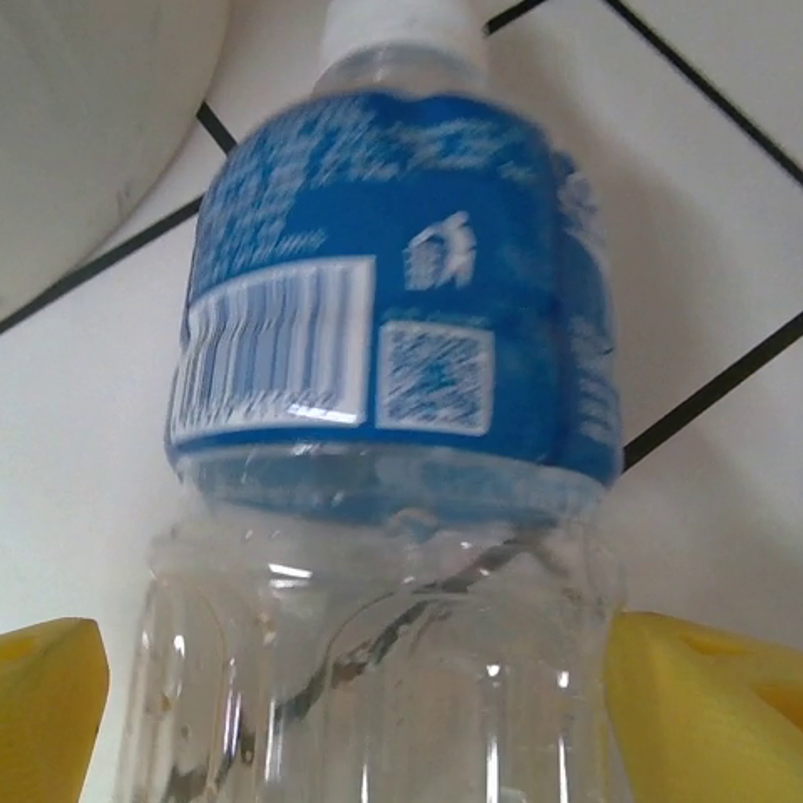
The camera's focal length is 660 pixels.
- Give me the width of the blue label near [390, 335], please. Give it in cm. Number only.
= 5.5
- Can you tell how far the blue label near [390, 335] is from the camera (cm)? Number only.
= 7.1
